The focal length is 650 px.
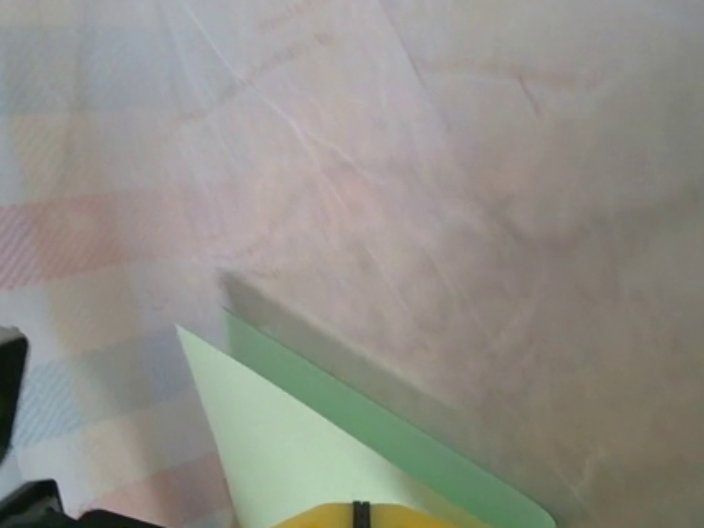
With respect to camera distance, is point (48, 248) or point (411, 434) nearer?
point (411, 434)

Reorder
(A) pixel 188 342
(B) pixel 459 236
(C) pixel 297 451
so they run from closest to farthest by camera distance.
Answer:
(B) pixel 459 236
(C) pixel 297 451
(A) pixel 188 342

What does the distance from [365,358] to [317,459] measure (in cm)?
3.1

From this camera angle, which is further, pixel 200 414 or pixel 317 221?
pixel 200 414

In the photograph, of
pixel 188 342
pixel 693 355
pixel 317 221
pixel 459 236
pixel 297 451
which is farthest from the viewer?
pixel 188 342

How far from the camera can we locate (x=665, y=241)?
64 mm

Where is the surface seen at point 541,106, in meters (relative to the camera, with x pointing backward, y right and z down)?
(-0.072, 0.021, -0.017)

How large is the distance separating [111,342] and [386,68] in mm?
186

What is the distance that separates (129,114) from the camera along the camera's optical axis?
0.174 metres

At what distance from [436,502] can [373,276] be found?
36mm

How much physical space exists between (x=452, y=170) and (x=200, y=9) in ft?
0.239

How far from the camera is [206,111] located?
137 millimetres

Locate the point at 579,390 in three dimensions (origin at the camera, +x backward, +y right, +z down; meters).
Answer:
(-0.075, 0.027, 0.015)

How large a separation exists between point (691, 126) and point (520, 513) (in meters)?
0.054

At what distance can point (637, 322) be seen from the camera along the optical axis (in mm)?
68

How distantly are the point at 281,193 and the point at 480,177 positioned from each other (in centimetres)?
4.9

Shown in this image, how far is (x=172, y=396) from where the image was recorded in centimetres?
19.7

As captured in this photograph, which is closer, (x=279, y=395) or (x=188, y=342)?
(x=279, y=395)

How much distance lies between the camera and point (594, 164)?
0.068m

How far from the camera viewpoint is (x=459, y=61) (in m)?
0.080

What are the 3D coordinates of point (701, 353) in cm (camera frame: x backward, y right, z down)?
(-6.3, 3.4, 0.9)

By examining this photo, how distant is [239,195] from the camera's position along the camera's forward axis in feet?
0.436

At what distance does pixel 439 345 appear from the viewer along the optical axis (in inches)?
3.69
